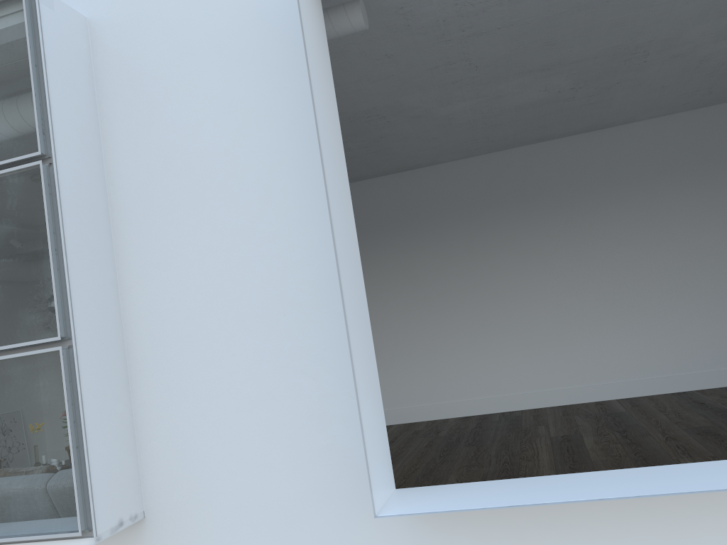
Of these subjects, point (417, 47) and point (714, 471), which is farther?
point (417, 47)

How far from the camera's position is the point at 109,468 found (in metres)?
2.65

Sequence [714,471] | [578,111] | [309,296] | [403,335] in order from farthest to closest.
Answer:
1. [403,335]
2. [578,111]
3. [309,296]
4. [714,471]

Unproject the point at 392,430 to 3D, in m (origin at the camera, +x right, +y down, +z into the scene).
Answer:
(0.36, 1.92, 7.67)

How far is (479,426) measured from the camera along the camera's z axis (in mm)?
7052

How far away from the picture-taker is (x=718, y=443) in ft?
15.6

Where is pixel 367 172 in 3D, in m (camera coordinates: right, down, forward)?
(0.05, -1.27, 8.02)

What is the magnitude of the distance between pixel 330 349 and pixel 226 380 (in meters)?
0.50

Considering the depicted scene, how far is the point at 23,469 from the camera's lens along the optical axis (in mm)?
16943

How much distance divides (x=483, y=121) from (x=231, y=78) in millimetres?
4284

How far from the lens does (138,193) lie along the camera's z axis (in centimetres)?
292

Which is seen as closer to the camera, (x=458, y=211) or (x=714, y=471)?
(x=714, y=471)

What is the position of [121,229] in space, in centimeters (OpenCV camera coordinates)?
(-113, -20, 293)

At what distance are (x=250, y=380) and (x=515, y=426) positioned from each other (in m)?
4.63

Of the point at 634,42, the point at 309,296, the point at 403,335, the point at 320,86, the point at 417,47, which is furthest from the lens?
the point at 403,335

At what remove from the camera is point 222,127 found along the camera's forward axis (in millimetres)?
2825

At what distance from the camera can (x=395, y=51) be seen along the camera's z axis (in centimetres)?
461

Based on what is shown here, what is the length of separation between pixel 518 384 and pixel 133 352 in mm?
5782

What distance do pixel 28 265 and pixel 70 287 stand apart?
1923 cm

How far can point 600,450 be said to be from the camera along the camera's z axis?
5111 mm

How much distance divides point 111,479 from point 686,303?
672cm

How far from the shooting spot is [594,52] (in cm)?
520

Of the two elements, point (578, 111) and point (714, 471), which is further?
point (578, 111)
